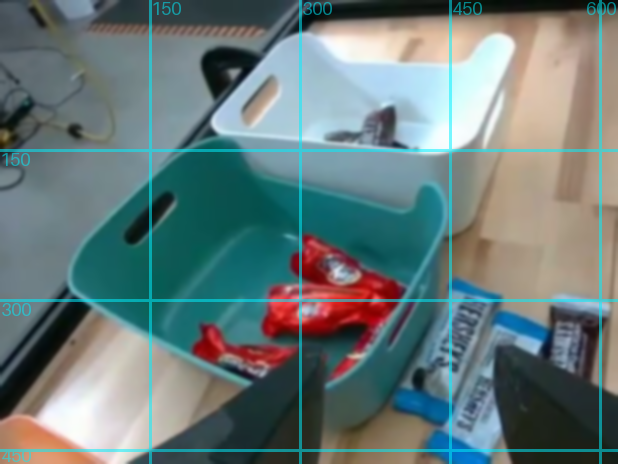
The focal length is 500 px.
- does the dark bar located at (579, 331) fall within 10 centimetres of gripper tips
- no
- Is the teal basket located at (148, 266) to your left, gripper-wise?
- yes
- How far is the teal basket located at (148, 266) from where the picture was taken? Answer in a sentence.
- Its depth is about 33.5 centimetres.
